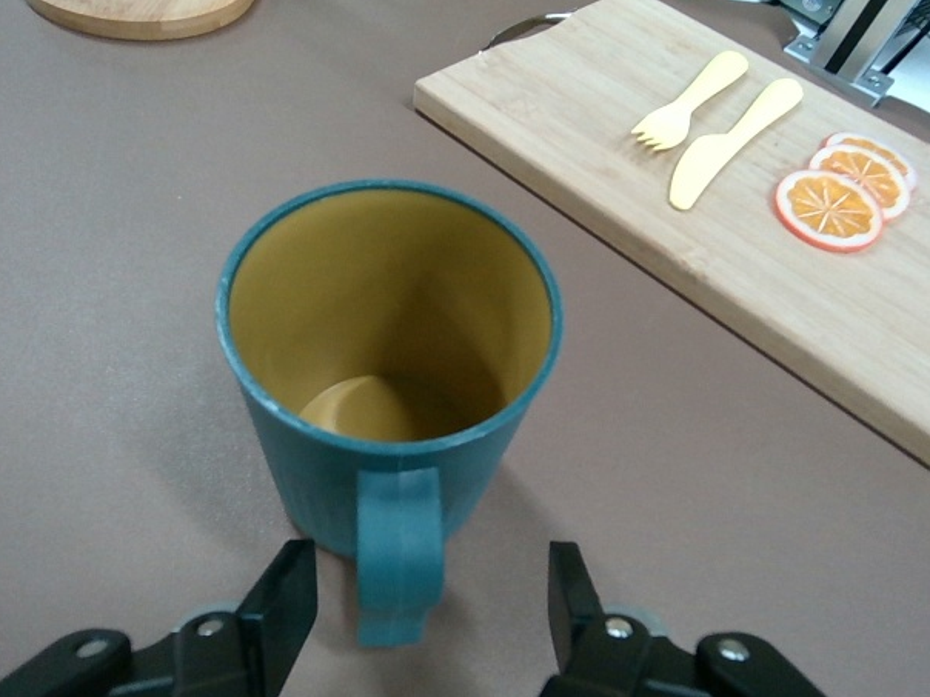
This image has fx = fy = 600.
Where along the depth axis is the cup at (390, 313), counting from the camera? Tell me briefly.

About 20.0 cm.

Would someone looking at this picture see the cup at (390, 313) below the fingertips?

No.

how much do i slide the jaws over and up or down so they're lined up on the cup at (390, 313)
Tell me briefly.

1.6 cm to the left and 7.6 cm up.

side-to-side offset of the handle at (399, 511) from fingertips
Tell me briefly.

Estimate: 0.3 cm to the left.

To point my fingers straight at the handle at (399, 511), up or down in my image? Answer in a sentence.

Move up in the image.

